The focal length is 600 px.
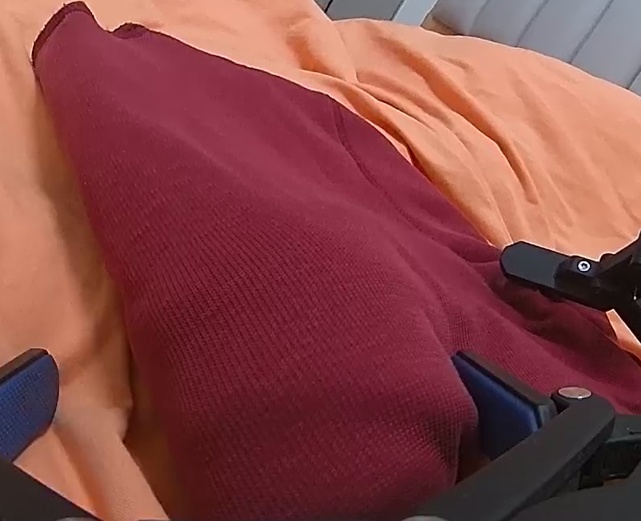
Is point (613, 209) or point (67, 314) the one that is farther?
point (613, 209)

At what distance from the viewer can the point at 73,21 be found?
0.754 ft

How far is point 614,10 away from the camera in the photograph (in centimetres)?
112.5

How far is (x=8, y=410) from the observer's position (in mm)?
103

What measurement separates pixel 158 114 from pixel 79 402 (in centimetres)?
9.7

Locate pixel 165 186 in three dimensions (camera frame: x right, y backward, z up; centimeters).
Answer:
(-4.3, -16.1, 2.0)

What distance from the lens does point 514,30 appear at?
4.353 ft

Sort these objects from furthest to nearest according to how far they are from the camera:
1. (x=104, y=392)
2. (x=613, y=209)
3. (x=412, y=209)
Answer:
(x=613, y=209), (x=412, y=209), (x=104, y=392)

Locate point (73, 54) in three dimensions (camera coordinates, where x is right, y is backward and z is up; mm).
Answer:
(-98, -214, 82)

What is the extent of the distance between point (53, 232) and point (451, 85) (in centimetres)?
46.1

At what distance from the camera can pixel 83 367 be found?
0.152 metres

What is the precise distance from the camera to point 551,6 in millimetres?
1253

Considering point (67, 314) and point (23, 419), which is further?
point (67, 314)

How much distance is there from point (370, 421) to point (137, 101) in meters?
0.138

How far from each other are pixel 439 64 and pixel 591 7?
84.7 centimetres

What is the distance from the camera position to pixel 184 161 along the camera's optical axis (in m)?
0.168

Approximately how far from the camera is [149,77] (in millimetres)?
208

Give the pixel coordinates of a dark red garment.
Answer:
(285,242)
